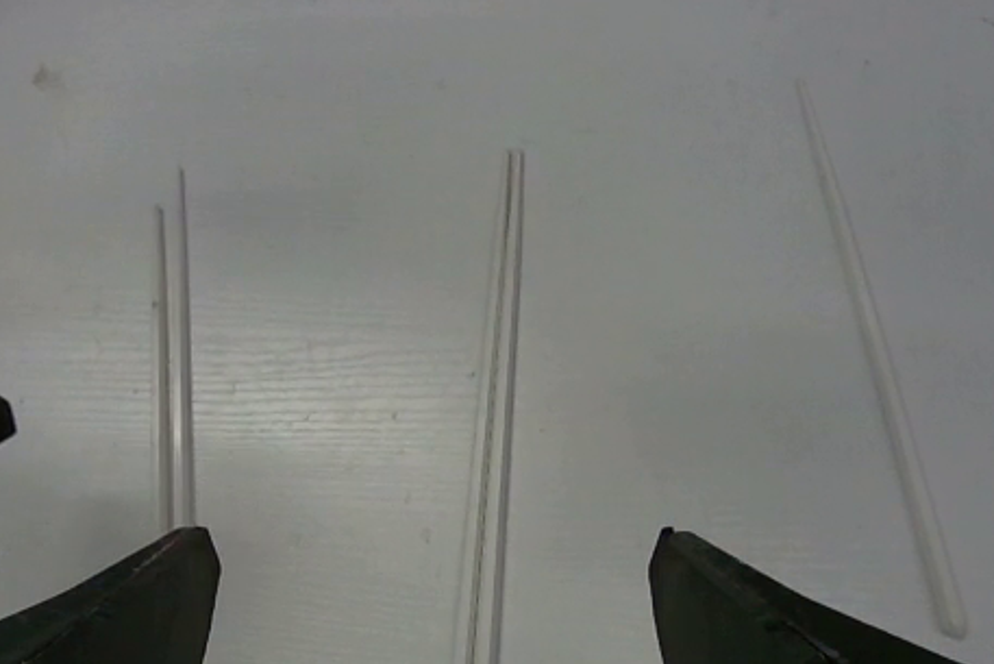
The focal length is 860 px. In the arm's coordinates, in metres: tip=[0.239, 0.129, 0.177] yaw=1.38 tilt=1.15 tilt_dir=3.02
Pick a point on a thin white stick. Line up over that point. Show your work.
Thin white stick: at (949, 612)
Going straight down, the gripper lands at: (508, 621)
Offset right in the picture ≈ 0.153 m
Offset up in the picture ≈ 0.001 m
Picture right, in the arm's axes = (cos(yaw), sin(yaw)) = (cos(1.38), sin(1.38)) = (0.190, 0.982)
Picture up, in the arm's axes = (-sin(yaw), cos(yaw)) = (-0.982, 0.190)
Move = offset right × picture right + offset up × picture up = 0.153 × (0.190, 0.982) + 0.001 × (-0.982, 0.190) = (0.028, 0.150) m
Target = tip + move = (0.239, 0.129) + (0.028, 0.150) = (0.267, 0.279) m
Distance to move = √(0.028² + 0.150²) = 0.153 m
Lined up to begin with (within 0.02 m)? 0.153 ≥ 0.02, so no
